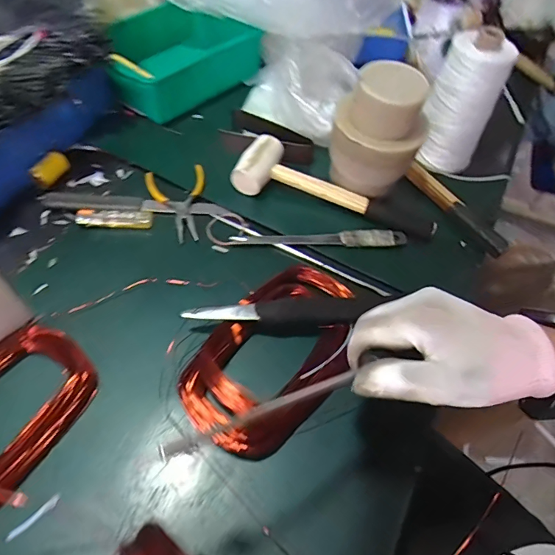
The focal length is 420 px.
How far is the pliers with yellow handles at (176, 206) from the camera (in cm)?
52.6
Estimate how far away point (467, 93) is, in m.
0.504
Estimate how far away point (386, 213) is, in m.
0.518
